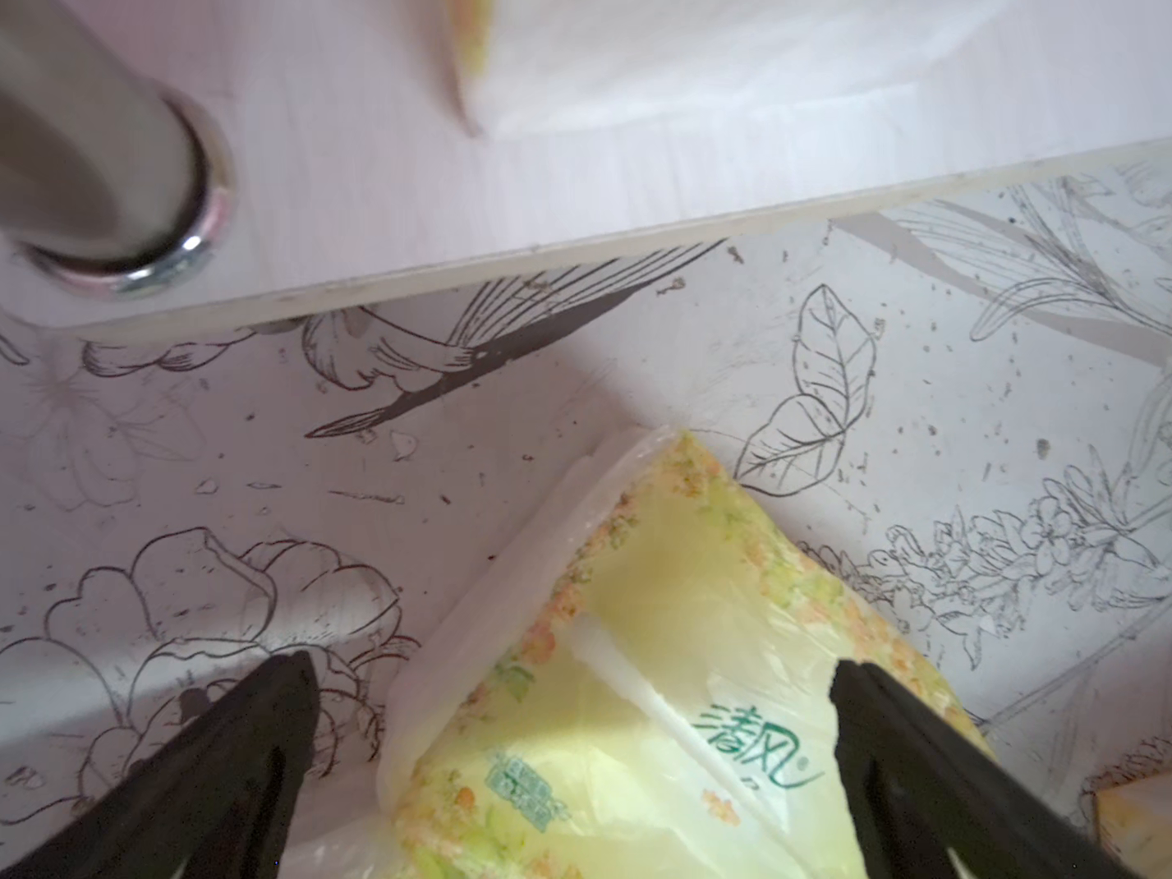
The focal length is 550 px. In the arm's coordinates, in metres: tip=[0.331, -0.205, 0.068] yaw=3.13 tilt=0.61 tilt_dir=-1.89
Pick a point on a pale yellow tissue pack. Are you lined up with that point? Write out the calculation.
Pale yellow tissue pack: at (532, 779)
Where the gripper would land if lowered straight down: (560, 654)
Error right in the image: about -0.005 m
Error up in the image: about -0.022 m
Image right, in the arm's axes = (cos(yaw), sin(yaw)) = (cos(3.13), sin(3.13)) = (-1.000, 0.012)
Image up, in the arm's axes = (-sin(yaw), cos(yaw)) = (-0.012, -1.000)
Move = error right * image right + error up * image up = -0.005 * (-1.000, 0.012) + (-0.022) * (-0.012, -1.000) = (0.005, 0.022) m
New position = tip + move = (0.331, -0.205) + (0.005, 0.022) = (0.336, -0.183) m
Distance to move = sqrt(0.005^2 + 0.022^2) = 0.023 m
Lined up (within 0.02 m)? 0.023 >= 0.02, so no
